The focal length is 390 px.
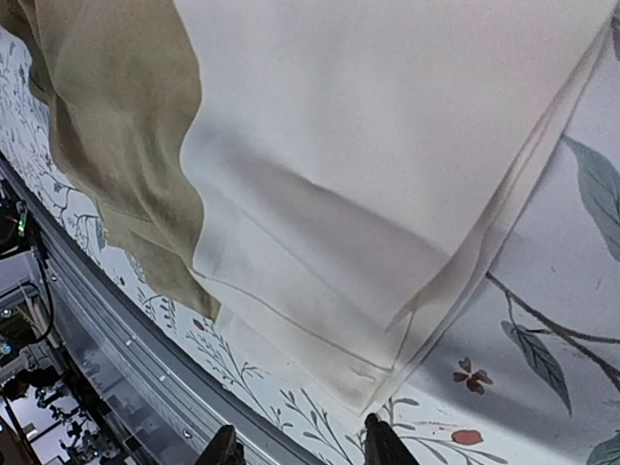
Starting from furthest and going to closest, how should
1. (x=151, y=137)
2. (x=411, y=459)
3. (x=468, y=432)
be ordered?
(x=151, y=137)
(x=468, y=432)
(x=411, y=459)

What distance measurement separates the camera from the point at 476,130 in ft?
0.21

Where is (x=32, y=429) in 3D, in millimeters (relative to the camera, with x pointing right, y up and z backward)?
(-2768, -1956, -2855)

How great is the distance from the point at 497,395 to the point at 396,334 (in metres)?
0.03

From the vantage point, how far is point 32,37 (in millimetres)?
155

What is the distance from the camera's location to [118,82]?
4.58 inches

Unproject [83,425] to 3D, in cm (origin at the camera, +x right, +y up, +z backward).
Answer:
(-216.8, -185.1, -298.8)

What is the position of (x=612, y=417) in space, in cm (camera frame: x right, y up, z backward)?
(7.2, -4.3, -6.6)

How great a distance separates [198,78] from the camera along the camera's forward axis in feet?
0.31

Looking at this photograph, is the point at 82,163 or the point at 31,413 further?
the point at 31,413

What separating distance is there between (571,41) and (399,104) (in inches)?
1.31

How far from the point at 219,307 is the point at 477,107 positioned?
0.12 meters

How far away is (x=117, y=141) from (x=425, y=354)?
0.14 metres

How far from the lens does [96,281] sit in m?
0.30

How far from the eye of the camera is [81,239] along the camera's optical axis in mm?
262

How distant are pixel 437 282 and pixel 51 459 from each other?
162.18 inches

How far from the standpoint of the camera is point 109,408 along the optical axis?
70.2cm

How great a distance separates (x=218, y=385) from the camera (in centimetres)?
23.1

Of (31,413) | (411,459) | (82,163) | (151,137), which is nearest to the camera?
(411,459)

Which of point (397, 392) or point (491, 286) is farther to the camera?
point (397, 392)

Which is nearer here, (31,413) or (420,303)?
(420,303)

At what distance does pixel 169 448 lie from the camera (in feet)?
1.37

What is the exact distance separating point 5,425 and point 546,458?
4842 mm
